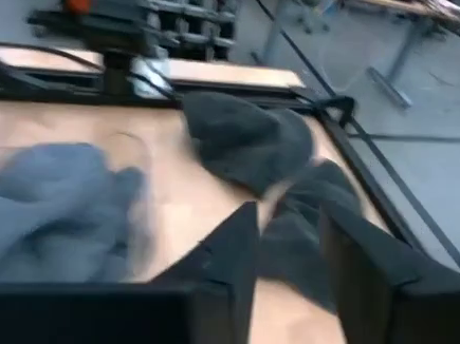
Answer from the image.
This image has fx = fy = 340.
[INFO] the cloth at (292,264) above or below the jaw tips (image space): Below
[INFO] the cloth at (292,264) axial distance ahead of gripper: 200 millimeters
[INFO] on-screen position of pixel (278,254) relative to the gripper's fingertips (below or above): Below
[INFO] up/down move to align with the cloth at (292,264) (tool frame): Down by 178 millimeters
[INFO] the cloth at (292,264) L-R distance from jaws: Right by 30 millimeters
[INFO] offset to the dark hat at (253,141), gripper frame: Left by 13 millimeters, down by 97 millimeters, forward by 366 millimeters
